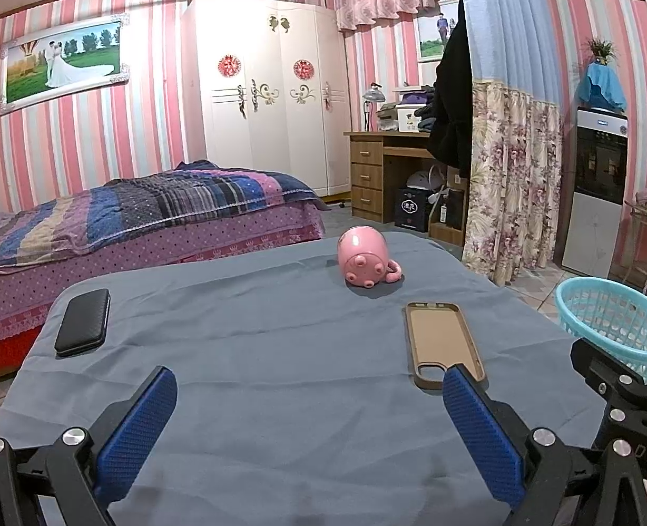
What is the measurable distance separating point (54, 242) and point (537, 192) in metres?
2.139

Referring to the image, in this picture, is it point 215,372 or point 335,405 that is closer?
point 335,405

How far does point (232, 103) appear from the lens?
2431 millimetres

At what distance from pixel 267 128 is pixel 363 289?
2596 mm

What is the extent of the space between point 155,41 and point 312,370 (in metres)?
3.350

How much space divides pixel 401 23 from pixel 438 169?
60.51 inches

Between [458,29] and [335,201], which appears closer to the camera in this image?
[458,29]

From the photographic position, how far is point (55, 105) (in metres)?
1.889

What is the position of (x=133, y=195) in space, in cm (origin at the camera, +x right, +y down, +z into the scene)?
(-89.8, -33.4, 134.2)

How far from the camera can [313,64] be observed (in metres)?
2.764

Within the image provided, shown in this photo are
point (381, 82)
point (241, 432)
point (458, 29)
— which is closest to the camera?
point (241, 432)

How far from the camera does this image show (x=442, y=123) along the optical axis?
1801 millimetres

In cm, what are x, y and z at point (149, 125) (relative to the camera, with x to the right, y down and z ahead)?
(-160.4, -131.8, 255.2)

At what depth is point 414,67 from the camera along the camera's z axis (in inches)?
95.78

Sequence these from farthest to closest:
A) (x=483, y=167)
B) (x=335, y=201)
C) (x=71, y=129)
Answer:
1. (x=335, y=201)
2. (x=71, y=129)
3. (x=483, y=167)

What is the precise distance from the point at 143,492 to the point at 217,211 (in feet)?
3.810

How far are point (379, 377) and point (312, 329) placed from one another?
110 mm

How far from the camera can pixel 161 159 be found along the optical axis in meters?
2.725

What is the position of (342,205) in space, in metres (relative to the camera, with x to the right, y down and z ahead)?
(0.186, -0.568, 3.177)

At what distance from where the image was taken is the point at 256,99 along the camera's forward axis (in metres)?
2.546

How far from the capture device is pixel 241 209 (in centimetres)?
129.1

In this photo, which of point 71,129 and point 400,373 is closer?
point 400,373

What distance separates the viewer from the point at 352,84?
120.04 inches
